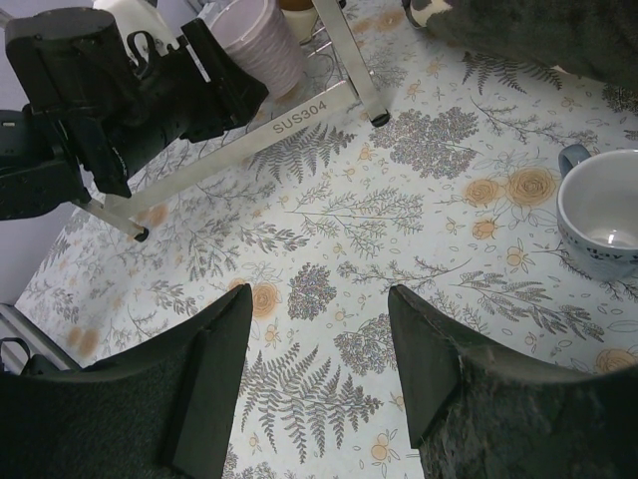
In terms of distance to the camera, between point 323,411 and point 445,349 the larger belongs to point 323,411.
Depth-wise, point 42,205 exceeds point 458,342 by 210 mm.
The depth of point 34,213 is 300 mm.
